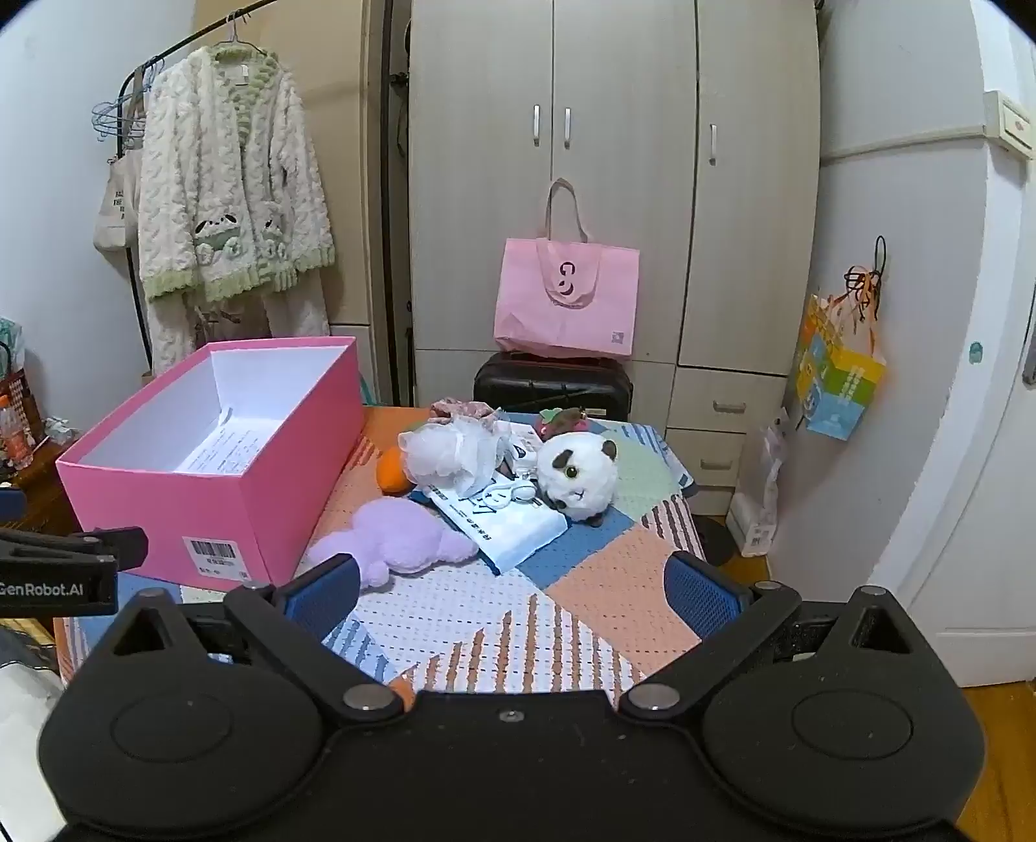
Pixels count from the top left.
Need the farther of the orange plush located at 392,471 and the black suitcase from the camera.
Farther: the black suitcase
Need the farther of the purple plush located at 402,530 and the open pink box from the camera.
Farther: the purple plush
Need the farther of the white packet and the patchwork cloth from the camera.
Farther: the white packet
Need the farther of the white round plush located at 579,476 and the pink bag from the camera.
Farther: the pink bag
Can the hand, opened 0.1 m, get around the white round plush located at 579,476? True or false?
true
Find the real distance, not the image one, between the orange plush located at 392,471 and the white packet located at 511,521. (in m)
About 0.125 m, straight-line.
